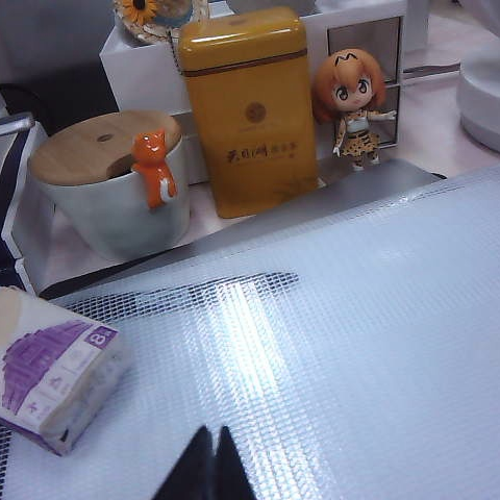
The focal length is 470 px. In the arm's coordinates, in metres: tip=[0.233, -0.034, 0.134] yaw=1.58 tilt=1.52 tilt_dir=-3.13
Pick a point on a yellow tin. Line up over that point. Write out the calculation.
Yellow tin: at (243, 61)
Going straight down, the gripper lands: below the image
Gap right in the image ≈ -0.006 m
Gap up in the image ≈ 0.274 m
Image right, in the arm's axes = (cos(yaw), sin(yaw)) = (cos(1.58), sin(1.58)) = (-0.009, 1.000)
Image up, in the arm's axes = (-sin(yaw), cos(yaw)) = (-1.000, -0.009)
Move = gap right × image right + gap up × image up = -0.006 × (-0.009, 1.000) + 0.274 × (-1.000, -0.009) = (-0.274, -0.008) m
Goal = tip + move = (0.233, -0.034) + (-0.274, -0.008) = (-0.041, -0.042) m
Length of the move = √((-0.274)² + (-0.008)²) = 0.274 m
Lined up before moving (within 0.02 m)? 0.274 ≥ 0.02, so no
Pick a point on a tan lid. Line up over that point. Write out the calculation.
Tan lid: at (91, 151)
Going straight down, the gripper lands: below the image
Gap right in the image ≈ -0.119 m
Gap up in the image ≈ 0.248 m
Image right, in the arm's axes = (cos(yaw), sin(yaw)) = (cos(1.58), sin(1.58)) = (-0.009, 1.000)
Image up, in the arm's axes = (-sin(yaw), cos(yaw)) = (-1.000, -0.009)
Move = gap right × image right + gap up × image up = -0.119 × (-0.009, 1.000) + 0.248 × (-1.000, -0.009) = (-0.247, -0.121) m
Goal = tip + move = (0.233, -0.034) + (-0.247, -0.121) = (-0.014, -0.155) m
Length of the move = √((-0.247)² + (-0.121)²) = 0.275 m
Lined up before moving (within 0.02 m)? 0.275 ≥ 0.02, so no
